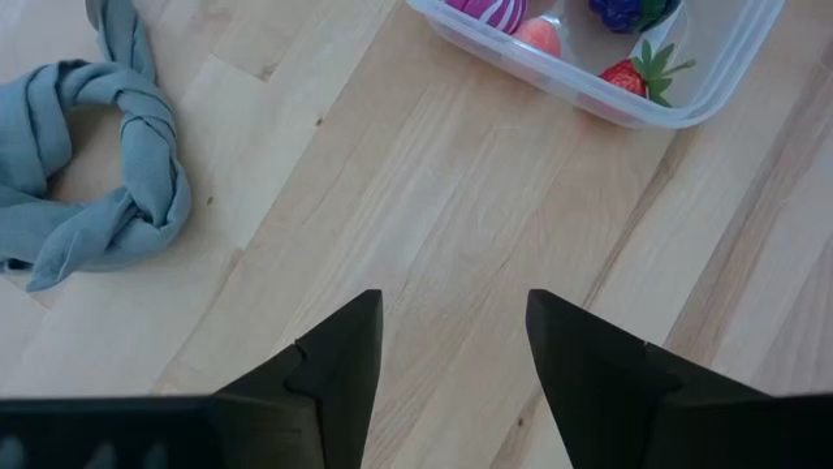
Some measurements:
### Seen from the camera, would moving leftward make the gripper's sideways miss of the small strawberry at (641, 76) worse?
yes

### Hit the grey-blue cloth at (61, 239) sideways toward the farthest side edge of the frame. Which way is that, left or right?
right

### If the grey-blue cloth at (61, 239) were pushed directly toward the centre of the photo, which way would it move in the image, right or left?
right

